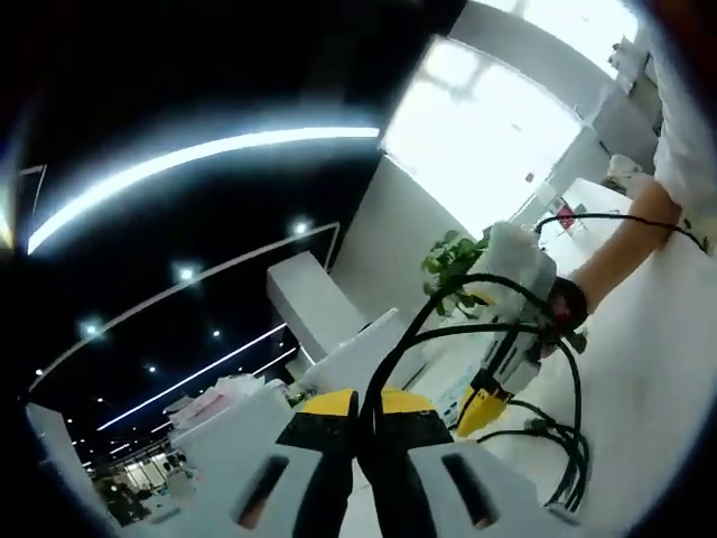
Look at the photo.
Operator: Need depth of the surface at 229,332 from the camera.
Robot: 395 centimeters
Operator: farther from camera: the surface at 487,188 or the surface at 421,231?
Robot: the surface at 421,231
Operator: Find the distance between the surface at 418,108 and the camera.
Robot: 223 centimeters
